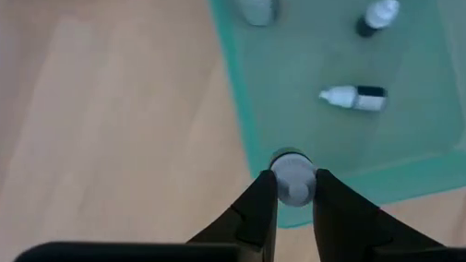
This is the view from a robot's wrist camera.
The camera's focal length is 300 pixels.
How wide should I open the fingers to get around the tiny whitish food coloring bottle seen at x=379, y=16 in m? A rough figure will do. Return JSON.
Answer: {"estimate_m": 0.02}
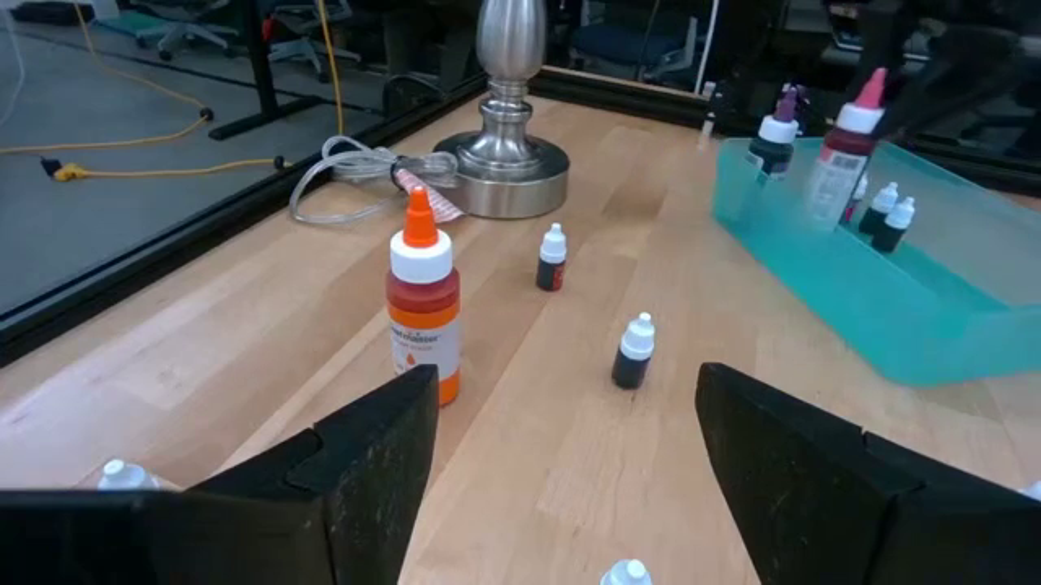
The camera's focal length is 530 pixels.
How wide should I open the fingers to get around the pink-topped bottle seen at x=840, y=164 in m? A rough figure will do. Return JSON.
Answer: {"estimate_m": 0.03}
